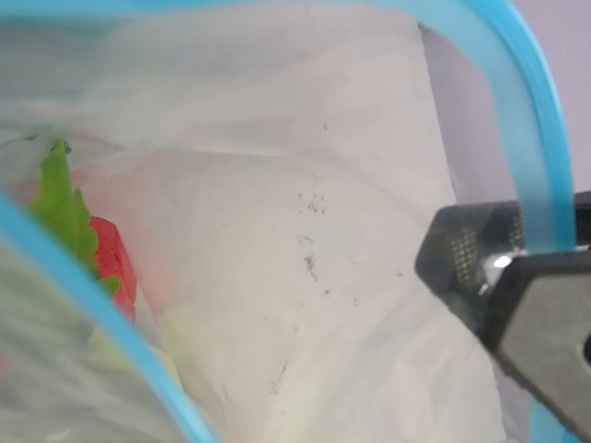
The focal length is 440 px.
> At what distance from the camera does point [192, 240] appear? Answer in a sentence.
The camera is 0.392m from point [192, 240].
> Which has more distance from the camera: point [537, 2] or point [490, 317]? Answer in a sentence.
Point [537, 2], it's more distant.
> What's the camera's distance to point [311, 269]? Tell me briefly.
Estimated at 0.465m.
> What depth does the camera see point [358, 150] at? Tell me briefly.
Somewhere near 0.549m.
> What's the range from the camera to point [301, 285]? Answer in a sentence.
It's 0.449m away.
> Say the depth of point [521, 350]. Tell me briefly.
About 0.072m from the camera.
